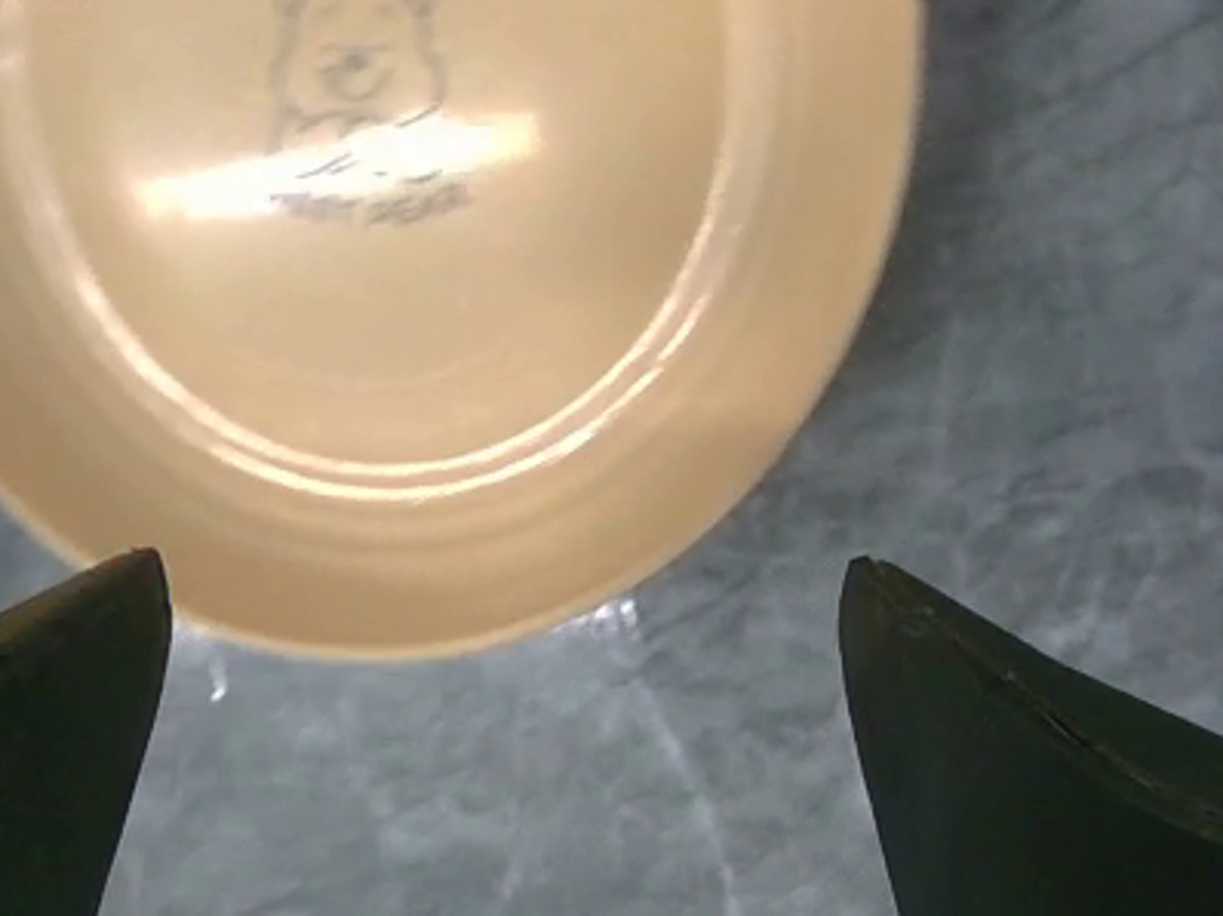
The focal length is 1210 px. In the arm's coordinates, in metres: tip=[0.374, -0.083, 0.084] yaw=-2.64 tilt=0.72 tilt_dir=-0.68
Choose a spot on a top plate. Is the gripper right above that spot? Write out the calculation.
Top plate: at (364, 124)
Going straight down, the gripper lands at: (628, 469)
Offset right in the picture ≈ -0.052 m
Offset up in the picture ≈ 0.058 m
Picture right, in the arm's axes = (cos(yaw), sin(yaw)) = (cos(-2.64), sin(-2.64)) = (-0.877, -0.481)
Picture up, in the arm's axes = (-sin(yaw), cos(yaw)) = (0.481, -0.877)
Move = offset right × picture right + offset up × picture up = -0.052 × (-0.877, -0.481) + 0.058 × (0.481, -0.877) = (0.074, -0.026) m
Goal = tip + move = (0.374, -0.083) + (0.074, -0.026) = (0.448, -0.109) m
Length of the move = √(0.074² + (-0.026)²) = 0.078 m
Lined up (within 0.02 m)? 0.078 ≥ 0.02, so no
